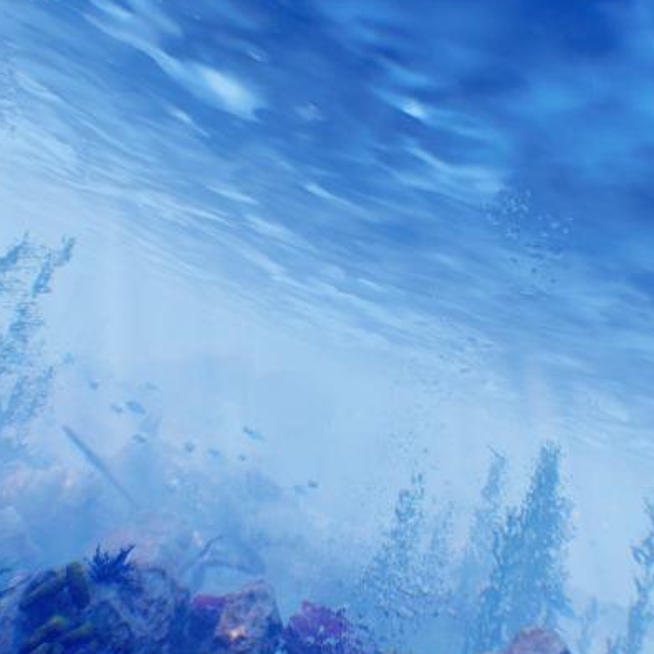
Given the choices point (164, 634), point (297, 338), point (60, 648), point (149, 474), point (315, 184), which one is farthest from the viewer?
point (297, 338)

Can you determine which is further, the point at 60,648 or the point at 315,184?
the point at 315,184

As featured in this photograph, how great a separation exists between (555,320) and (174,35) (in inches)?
594

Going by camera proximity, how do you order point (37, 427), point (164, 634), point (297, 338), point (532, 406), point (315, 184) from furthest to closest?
1. point (297, 338)
2. point (532, 406)
3. point (37, 427)
4. point (315, 184)
5. point (164, 634)

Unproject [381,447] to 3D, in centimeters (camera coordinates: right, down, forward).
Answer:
(577, 1250, 5628)

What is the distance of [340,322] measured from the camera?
35238 mm

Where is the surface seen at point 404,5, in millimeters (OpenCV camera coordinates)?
(1259, -5203, 8266)

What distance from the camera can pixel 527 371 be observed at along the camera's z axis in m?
27.6

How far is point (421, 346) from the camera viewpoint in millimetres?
32309

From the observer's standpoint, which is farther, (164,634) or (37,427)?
(37,427)

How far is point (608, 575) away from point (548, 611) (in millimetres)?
39471

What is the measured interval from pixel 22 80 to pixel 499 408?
122ft

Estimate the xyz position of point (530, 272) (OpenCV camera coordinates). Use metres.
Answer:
(6.18, -1.70, 15.91)

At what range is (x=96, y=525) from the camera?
1785 centimetres

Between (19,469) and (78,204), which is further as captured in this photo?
(78,204)

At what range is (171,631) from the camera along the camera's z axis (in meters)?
7.99

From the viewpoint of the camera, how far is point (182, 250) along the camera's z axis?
3401 centimetres

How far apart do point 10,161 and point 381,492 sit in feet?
140

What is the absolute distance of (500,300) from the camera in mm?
19226

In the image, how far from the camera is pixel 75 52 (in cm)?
1430

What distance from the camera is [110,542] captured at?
1427 cm

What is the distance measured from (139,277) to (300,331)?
20.8 metres

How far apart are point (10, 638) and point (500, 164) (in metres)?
11.5
